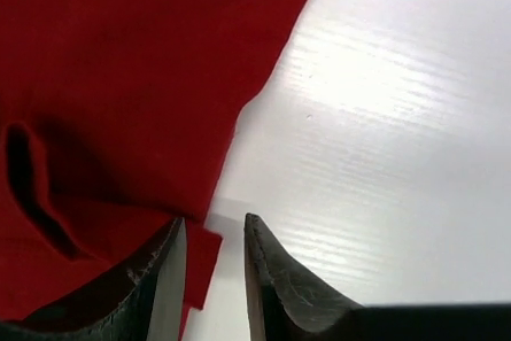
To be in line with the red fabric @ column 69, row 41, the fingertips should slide 6.0 cm to the left.
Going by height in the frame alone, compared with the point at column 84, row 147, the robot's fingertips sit lower.
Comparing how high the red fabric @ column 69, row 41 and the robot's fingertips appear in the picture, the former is higher.
